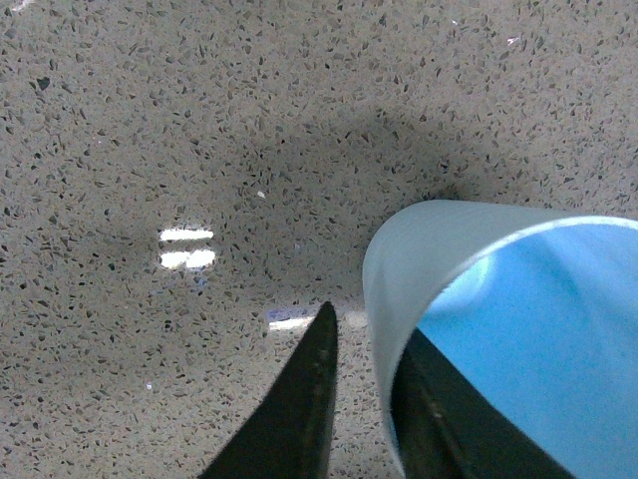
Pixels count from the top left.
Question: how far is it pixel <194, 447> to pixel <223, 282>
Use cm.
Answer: 7.6 cm

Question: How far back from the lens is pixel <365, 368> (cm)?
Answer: 17.6 cm

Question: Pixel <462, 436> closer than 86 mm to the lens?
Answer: Yes

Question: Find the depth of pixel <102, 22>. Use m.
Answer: 0.129 m

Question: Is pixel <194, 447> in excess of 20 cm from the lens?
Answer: No

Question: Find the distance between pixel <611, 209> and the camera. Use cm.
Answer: 17.5 cm

